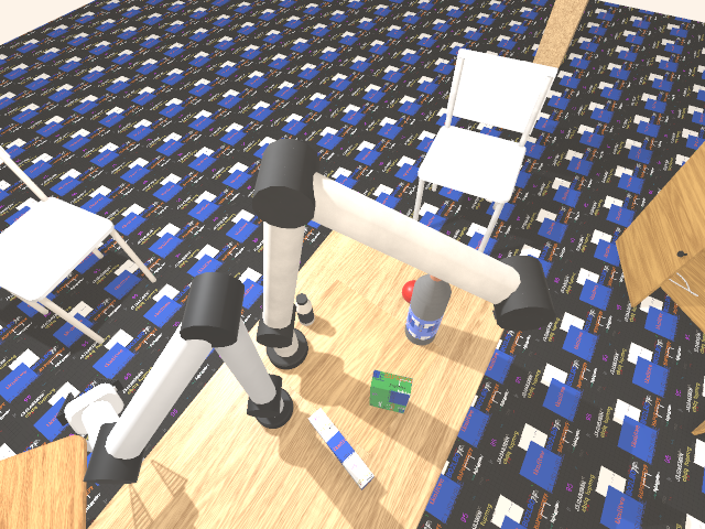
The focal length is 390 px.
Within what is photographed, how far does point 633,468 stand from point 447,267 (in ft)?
5.234

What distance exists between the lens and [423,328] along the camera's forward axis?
3.265ft

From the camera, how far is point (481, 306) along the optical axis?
1.148 meters

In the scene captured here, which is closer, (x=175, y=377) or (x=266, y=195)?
(x=266, y=195)

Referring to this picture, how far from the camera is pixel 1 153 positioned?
1.568 meters

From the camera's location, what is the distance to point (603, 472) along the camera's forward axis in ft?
5.050

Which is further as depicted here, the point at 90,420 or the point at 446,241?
the point at 90,420

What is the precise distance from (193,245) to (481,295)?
6.424 feet

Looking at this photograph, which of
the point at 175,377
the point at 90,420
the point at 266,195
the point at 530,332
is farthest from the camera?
the point at 530,332

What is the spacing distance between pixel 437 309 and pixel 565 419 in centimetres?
116.7

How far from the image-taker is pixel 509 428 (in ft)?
5.371

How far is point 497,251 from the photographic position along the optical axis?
2142 mm

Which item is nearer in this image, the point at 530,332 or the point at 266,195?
the point at 266,195

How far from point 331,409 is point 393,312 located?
0.326m

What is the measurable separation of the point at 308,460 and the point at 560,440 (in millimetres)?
1203

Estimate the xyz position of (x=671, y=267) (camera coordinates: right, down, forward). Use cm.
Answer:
(138.5, 1.2, 169.0)

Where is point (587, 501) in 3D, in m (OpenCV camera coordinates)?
(0.897, 0.905, 1.485)

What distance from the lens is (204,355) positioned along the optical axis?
54.7 cm

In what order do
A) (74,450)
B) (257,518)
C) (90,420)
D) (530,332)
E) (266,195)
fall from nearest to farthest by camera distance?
(266,195) → (90,420) → (257,518) → (74,450) → (530,332)

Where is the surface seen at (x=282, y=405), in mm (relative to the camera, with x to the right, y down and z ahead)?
(-172, 345, 956)

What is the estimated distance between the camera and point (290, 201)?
513 millimetres

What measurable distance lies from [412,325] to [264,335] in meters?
0.379

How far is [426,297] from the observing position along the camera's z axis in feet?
2.904
